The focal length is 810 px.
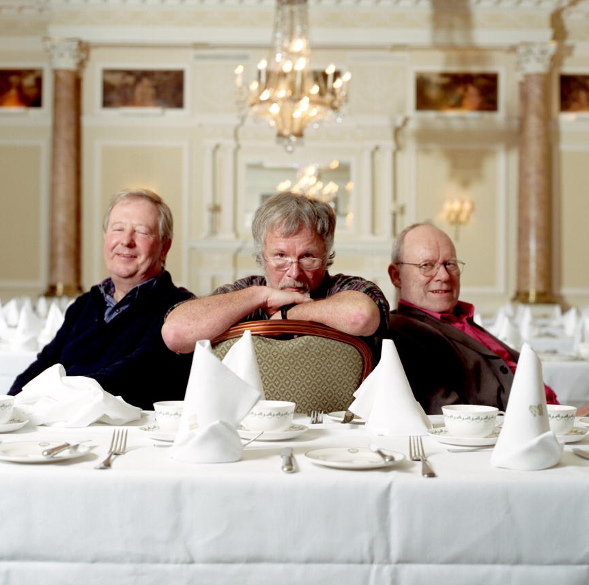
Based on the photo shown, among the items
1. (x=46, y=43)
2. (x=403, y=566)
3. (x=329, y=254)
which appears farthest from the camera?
(x=46, y=43)

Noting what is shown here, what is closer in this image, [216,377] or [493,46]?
[216,377]

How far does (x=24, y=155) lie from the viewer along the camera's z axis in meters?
12.0

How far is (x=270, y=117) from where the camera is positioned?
8696 millimetres

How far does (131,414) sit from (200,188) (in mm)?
9979

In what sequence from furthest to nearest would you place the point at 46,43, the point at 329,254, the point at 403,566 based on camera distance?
1. the point at 46,43
2. the point at 329,254
3. the point at 403,566

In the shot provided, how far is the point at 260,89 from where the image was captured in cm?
841

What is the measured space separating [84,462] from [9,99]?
37.8ft

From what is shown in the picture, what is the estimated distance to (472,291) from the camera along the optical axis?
11804 mm

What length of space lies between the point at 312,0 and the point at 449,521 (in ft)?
35.5

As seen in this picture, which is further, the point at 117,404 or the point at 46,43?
the point at 46,43

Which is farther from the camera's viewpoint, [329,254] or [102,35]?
[102,35]

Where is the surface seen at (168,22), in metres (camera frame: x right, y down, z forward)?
(-1.77, -3.81, 11.41)

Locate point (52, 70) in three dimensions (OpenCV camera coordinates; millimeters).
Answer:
(-3498, -3202, 11676)

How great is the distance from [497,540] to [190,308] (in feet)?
4.47

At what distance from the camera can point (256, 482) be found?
1.49m

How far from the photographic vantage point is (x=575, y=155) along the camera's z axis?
11.9 meters

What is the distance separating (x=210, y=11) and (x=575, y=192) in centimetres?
591

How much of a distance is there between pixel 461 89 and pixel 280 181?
2975 millimetres

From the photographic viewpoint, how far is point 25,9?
11826 millimetres

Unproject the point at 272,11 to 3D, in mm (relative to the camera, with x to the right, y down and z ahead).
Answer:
(-311, -4002, 11491)

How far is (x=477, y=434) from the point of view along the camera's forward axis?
185 cm

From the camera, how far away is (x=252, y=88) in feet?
28.2
